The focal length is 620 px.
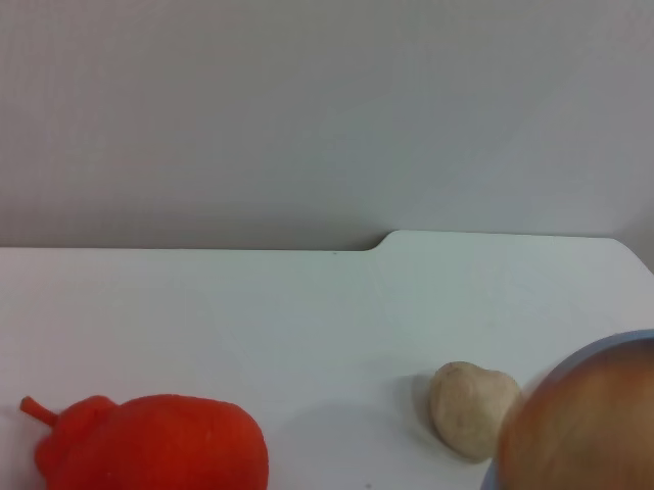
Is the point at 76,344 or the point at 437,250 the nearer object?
the point at 76,344

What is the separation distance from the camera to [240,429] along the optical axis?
0.239 meters

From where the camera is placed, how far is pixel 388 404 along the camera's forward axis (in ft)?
1.216

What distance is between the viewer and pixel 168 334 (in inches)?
12.93

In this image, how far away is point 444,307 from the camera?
468 millimetres

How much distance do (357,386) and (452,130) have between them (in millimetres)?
190

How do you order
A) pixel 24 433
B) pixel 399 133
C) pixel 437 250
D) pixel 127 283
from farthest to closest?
pixel 437 250
pixel 399 133
pixel 127 283
pixel 24 433

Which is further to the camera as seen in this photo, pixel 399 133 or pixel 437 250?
pixel 437 250

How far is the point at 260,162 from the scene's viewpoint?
380mm

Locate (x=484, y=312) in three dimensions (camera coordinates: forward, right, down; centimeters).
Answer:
(49.0, 12.9, 5.1)

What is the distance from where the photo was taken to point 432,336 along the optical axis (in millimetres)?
437

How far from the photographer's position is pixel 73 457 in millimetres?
227

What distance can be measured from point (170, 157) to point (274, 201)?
8.7cm

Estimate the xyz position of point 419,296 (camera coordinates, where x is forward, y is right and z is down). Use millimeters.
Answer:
(464, 74, 36)

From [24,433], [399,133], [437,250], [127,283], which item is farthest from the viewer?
[437,250]

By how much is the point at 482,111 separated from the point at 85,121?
26.1 centimetres

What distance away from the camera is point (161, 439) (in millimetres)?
219

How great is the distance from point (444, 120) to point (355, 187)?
7.5cm

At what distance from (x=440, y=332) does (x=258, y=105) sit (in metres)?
0.210

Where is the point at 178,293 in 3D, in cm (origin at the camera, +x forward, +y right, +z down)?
(35.2, -8.0, 2.6)

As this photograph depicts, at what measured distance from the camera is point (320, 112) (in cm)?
36.8

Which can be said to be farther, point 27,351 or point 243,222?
point 243,222

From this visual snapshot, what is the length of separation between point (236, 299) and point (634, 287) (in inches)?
18.91
